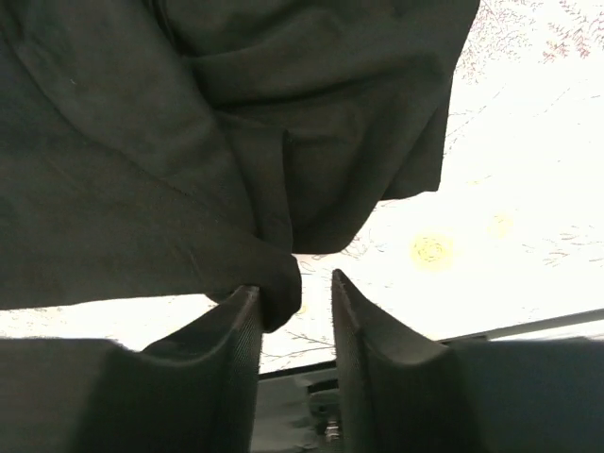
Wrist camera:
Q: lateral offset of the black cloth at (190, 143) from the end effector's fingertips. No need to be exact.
6cm left
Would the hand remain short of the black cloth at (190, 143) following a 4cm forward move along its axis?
Yes
